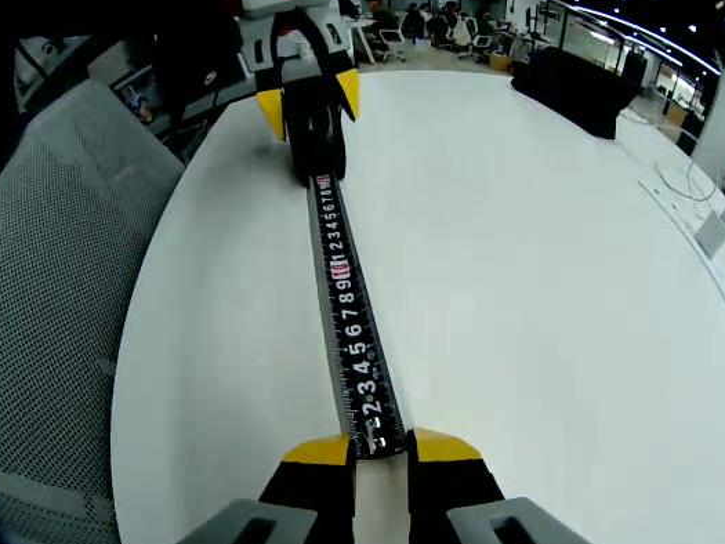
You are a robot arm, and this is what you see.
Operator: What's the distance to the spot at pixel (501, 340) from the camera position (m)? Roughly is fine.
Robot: ~0.14 m
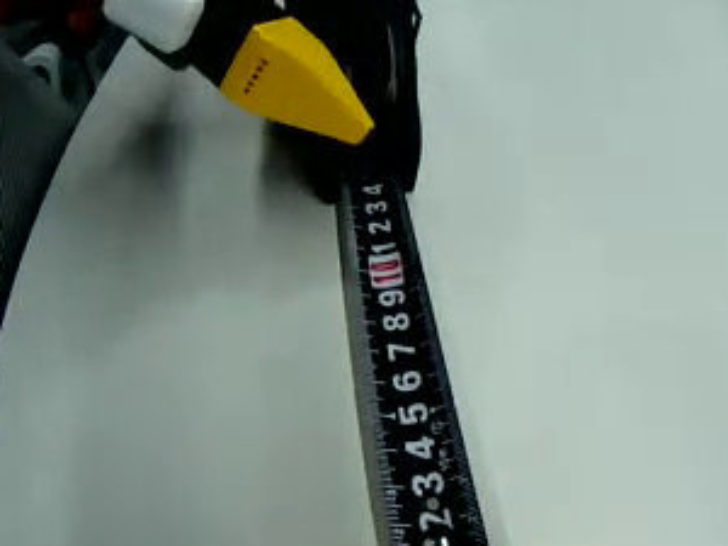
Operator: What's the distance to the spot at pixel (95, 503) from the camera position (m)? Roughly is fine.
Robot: ~0.14 m
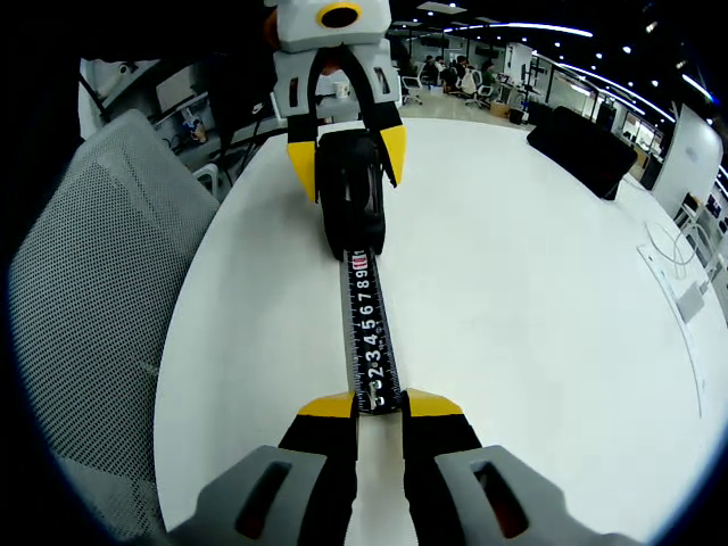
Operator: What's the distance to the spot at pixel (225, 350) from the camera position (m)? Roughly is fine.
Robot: ~0.14 m
